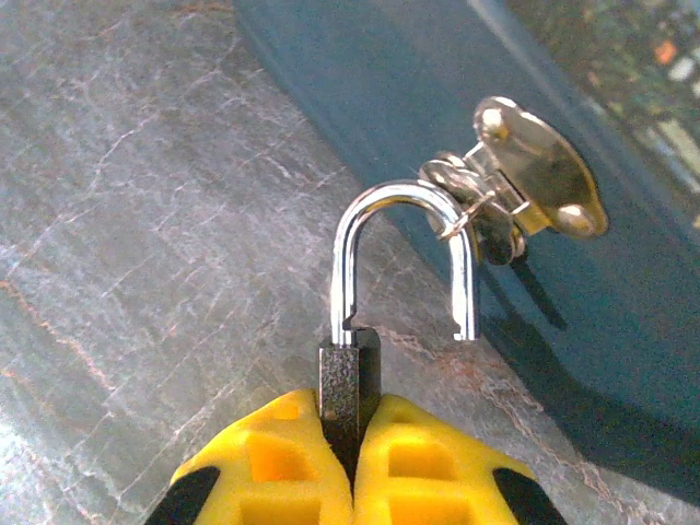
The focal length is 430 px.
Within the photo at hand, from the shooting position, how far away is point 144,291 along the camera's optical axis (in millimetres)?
105

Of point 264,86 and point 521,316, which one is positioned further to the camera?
point 264,86

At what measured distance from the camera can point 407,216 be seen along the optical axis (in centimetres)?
11.0

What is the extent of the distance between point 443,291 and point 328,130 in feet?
0.174

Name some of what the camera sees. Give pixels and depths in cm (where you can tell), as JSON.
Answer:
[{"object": "silver shackle", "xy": [399, 197], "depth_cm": 7.8}, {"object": "blue painted box", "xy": [438, 77]}, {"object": "tabletop", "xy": [131, 219], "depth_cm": 10.7}, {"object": "padlock", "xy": [350, 372], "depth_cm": 8.0}]

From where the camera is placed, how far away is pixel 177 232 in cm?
10.8

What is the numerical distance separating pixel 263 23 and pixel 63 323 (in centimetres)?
8.6

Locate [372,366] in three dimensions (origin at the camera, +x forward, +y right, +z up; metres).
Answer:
(0.085, 0.004, -0.021)

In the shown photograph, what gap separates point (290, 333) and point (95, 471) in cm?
5.3

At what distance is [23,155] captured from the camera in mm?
105

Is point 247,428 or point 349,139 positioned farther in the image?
point 349,139

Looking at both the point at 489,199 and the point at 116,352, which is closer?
the point at 489,199

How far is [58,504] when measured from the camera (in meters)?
0.094

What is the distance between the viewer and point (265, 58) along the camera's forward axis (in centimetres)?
11.5

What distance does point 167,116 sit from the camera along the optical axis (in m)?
0.113

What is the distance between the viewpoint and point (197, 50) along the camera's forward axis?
0.117 m

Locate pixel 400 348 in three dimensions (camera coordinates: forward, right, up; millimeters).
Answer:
(112, 12, -24)

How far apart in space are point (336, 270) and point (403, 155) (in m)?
0.028
